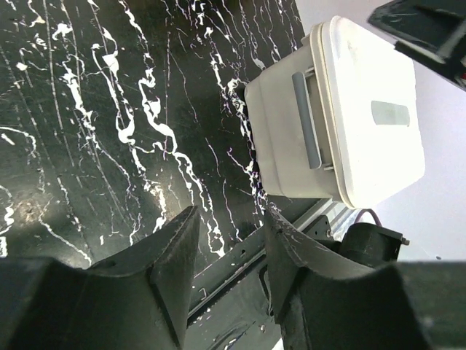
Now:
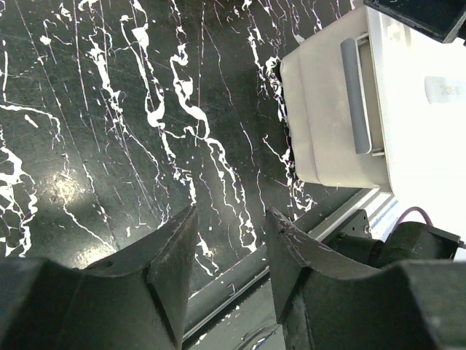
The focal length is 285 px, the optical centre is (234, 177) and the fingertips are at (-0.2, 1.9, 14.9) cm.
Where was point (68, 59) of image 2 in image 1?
[43, 83]
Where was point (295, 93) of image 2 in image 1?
[258, 117]
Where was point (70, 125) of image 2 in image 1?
[45, 142]
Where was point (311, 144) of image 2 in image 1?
[274, 161]
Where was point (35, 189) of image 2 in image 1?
[11, 202]
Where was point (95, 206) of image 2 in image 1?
[69, 217]
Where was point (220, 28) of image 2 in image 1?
[185, 54]
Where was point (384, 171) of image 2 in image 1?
[335, 183]
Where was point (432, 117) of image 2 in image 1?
[376, 136]
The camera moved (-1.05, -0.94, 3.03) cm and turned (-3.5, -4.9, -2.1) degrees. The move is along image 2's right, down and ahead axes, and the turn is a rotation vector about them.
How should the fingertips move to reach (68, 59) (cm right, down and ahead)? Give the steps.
In image 1: (43, 83)
Lens distortion: small
With the camera's turn undone = (43, 83) rotated by (3.5, 4.9, 2.1) degrees = (76, 62)
Disparity in x = 76 - 68 = 8 px, too small to triangulate
Depth by eye ≈ 22.7 cm
Right of the camera ≈ -13.4 cm
Down from the camera ≈ -9.6 cm
From the fingertips = (right, down, depth) - fingertips = (-13.4, -9.6, 22.7) - (-0.2, 1.9, 14.9) = (-13.2, -11.5, 7.8) cm
Between the fingers? no
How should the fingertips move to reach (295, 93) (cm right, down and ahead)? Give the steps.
In image 1: (258, 117)
Lens distortion: small
With the camera's turn undone = (258, 117) rotated by (3.5, 4.9, 2.1) degrees = (286, 99)
Disparity in x = 286 - 295 = -9 px, too small to triangulate
Depth by eye ≈ 36.6 cm
Right of the camera = (x - centre x) · depth / focal length = (295 - 234) · 36.6 / 285 = 7.8 cm
Down from the camera = (y - centre y) · depth / focal length = (93 - 177) · 36.6 / 285 = -10.8 cm
From the fingertips = (right, down, depth) - fingertips = (7.8, -10.8, 36.6) - (-0.2, 1.9, 14.9) = (8.0, -12.7, 21.7) cm
Between the fingers? no
